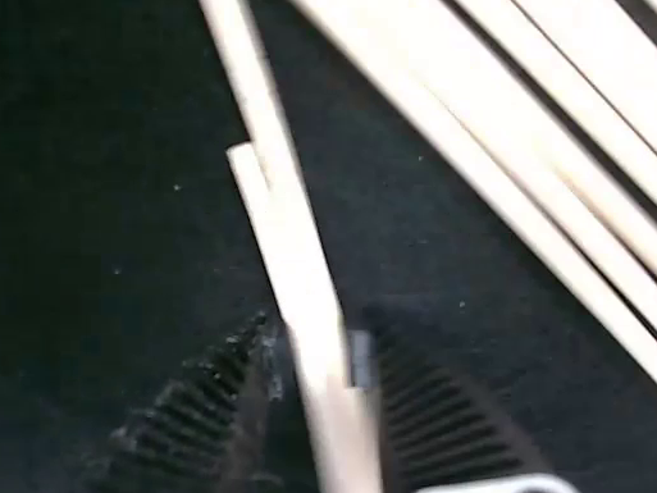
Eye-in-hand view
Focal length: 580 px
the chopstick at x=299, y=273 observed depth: 5 inches
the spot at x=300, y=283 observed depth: 4 inches
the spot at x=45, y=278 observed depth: 4 inches
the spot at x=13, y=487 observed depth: 5 inches
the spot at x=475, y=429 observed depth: 4 inches
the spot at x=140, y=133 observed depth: 4 inches
